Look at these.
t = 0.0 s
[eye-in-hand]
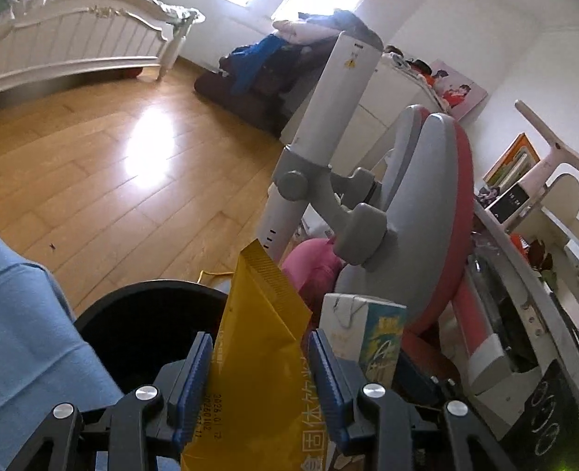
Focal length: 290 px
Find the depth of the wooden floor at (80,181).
866mm.
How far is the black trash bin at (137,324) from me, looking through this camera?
292mm.
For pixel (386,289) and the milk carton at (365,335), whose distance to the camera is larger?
Pixel (386,289).
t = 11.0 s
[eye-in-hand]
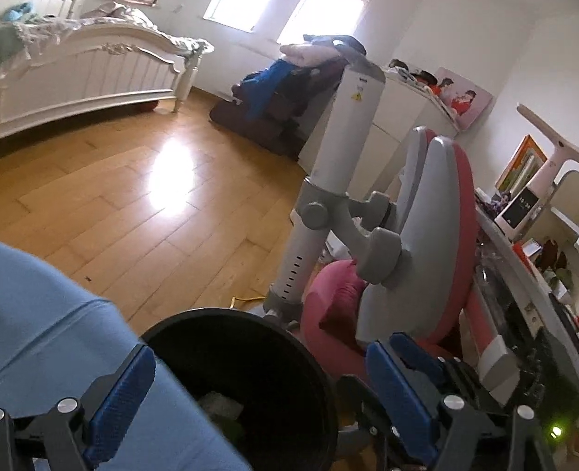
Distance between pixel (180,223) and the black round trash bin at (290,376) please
943mm.
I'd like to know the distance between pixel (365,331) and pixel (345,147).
337mm.
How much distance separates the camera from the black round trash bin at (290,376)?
393mm.
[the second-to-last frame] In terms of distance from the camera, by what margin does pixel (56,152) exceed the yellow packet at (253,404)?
782mm.
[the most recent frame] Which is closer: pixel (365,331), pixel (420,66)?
Pixel (365,331).
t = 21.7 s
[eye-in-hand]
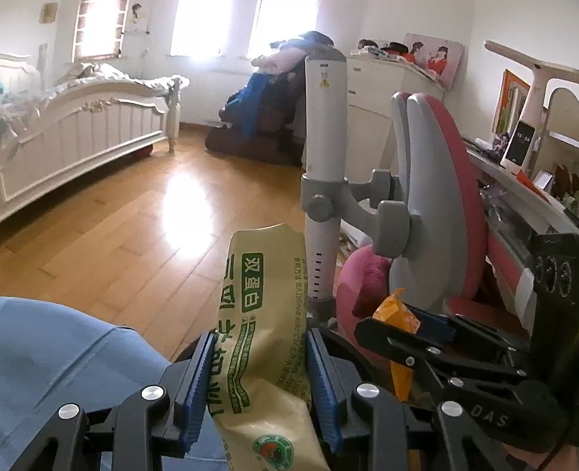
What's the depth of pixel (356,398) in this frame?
71mm.
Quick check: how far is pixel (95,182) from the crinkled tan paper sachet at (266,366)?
2029mm.
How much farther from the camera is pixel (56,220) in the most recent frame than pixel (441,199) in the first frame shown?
850mm.
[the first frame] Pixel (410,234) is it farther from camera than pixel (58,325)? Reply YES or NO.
YES.
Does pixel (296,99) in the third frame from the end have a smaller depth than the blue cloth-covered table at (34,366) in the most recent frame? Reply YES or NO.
NO.
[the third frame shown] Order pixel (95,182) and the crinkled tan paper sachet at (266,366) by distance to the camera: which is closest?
The crinkled tan paper sachet at (266,366).
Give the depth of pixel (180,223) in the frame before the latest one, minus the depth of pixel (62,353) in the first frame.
1061mm.
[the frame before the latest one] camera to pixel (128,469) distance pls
102mm.
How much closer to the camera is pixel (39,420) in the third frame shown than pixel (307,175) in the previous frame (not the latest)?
2360mm.
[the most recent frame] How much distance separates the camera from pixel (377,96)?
1752mm.
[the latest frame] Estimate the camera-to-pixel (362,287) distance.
544mm.
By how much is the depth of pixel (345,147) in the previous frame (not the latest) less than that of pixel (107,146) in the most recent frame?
1048mm.
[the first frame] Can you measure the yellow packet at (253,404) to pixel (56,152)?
1304mm.
